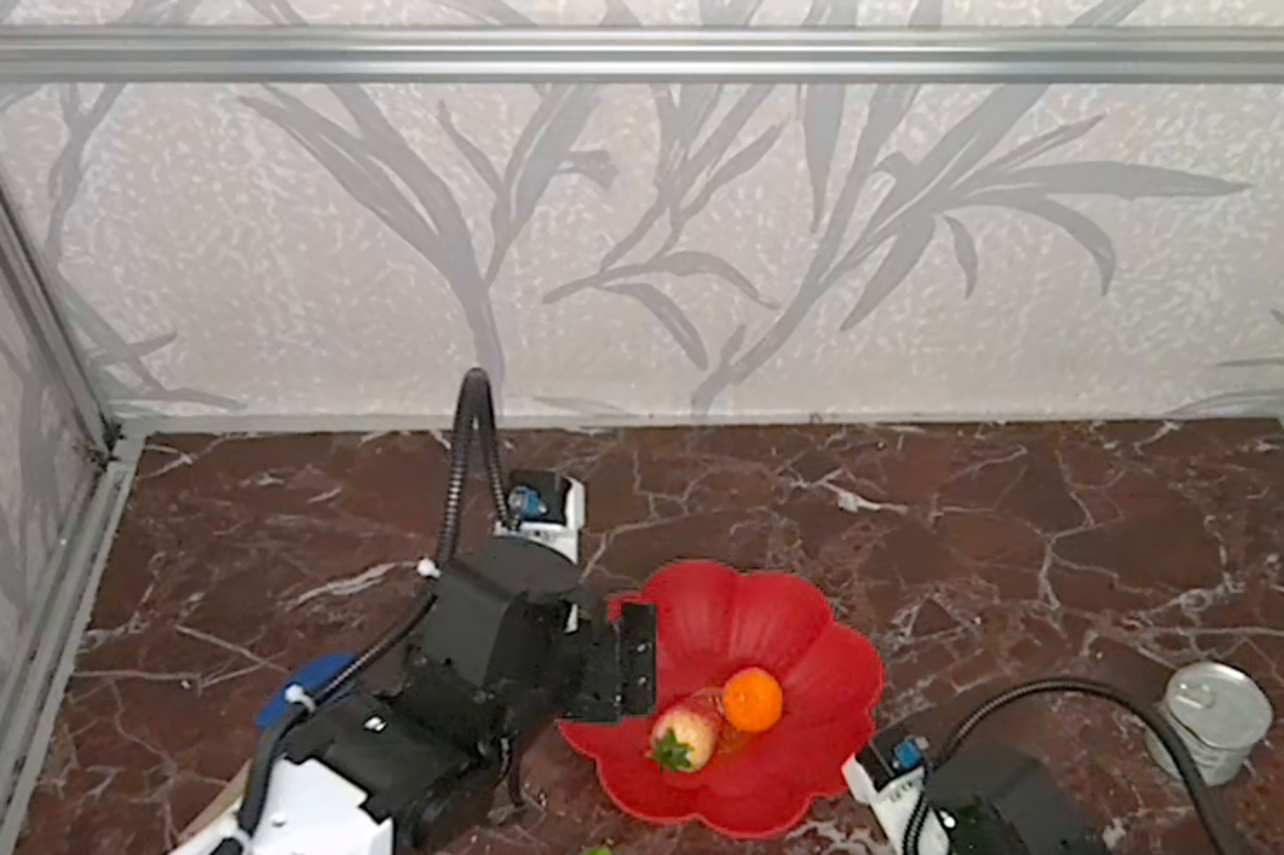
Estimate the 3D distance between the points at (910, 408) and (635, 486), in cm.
29.7
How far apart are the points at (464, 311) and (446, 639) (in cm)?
62.6
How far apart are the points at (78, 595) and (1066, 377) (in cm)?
94.8
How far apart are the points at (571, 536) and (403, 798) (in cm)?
21.9
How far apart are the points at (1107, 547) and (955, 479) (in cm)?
15.0
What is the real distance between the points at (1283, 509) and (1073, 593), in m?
0.240
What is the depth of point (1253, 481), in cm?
120.4
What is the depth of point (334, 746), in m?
0.582
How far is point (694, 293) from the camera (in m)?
1.171
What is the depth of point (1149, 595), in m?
1.116
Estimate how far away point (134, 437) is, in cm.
125.4
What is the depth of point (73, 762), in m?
1.009
